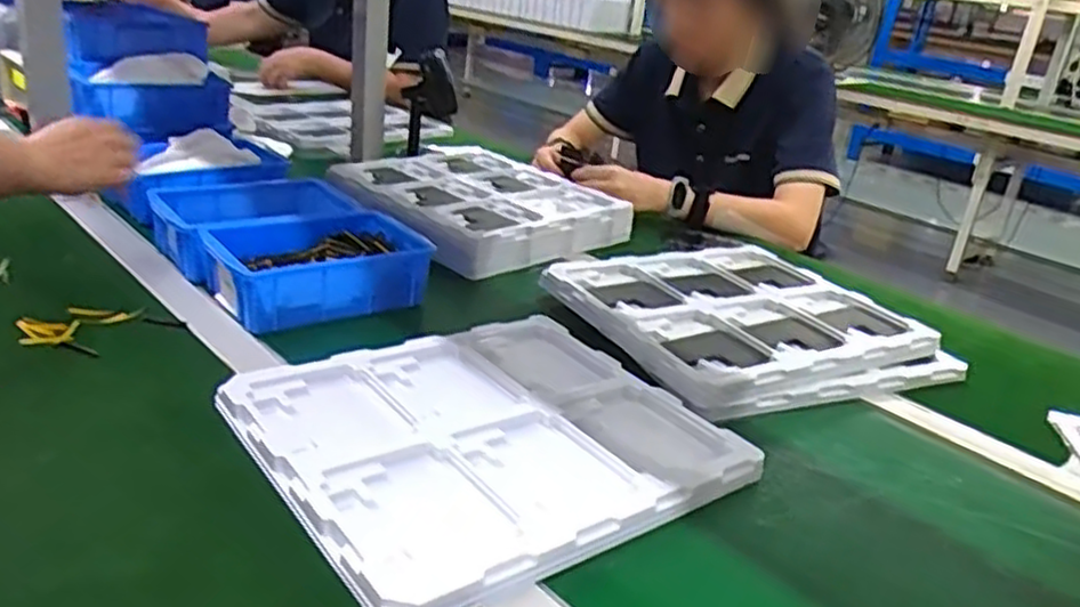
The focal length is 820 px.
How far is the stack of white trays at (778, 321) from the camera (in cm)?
86.7
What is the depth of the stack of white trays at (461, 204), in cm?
108.0
